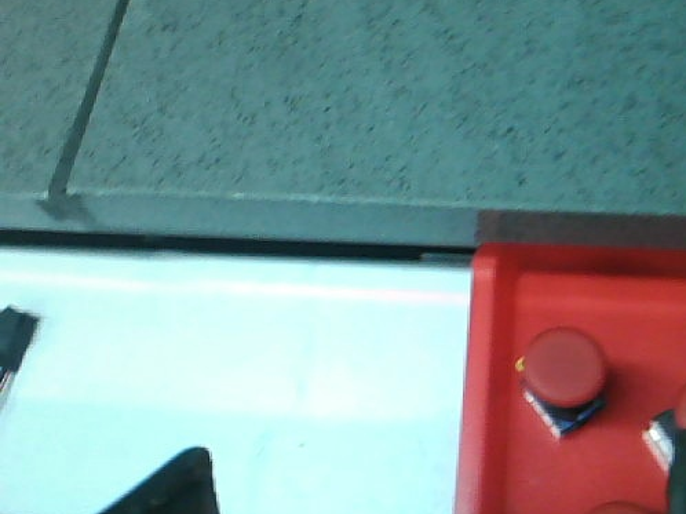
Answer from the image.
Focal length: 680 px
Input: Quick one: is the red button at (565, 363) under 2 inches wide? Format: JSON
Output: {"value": true}
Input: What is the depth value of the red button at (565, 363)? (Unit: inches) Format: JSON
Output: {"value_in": 12.0}
